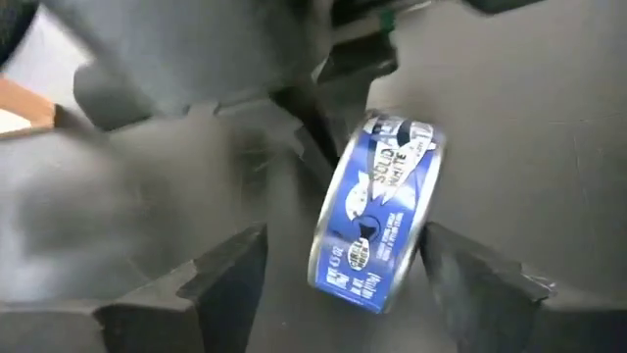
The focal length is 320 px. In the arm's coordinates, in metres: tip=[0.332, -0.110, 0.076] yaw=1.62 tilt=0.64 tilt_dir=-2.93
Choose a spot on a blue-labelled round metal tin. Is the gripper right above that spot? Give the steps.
Blue-labelled round metal tin: at (377, 210)
Spot straight below the gripper: (345, 234)
Error right in the image ≈ 0.011 m
Error up in the image ≈ 0.006 m
Image right, in the arm's axes = (cos(yaw), sin(yaw)) = (cos(1.62), sin(1.62)) = (-0.049, 0.999)
Image up, in the arm's axes = (-sin(yaw), cos(yaw)) = (-0.999, -0.049)
Move = error right × image right + error up × image up = 0.011 × (-0.049, 0.999) + 0.006 × (-0.999, -0.049) = (-0.007, 0.011) m
Target = tip + move = (0.332, -0.110) + (-0.007, 0.011) = (0.325, -0.099) m
Length of the move = √((-0.007)² + 0.011²) = 0.013 m
Lined up (within 0.02 m)? 0.013 < 0.02, so yes
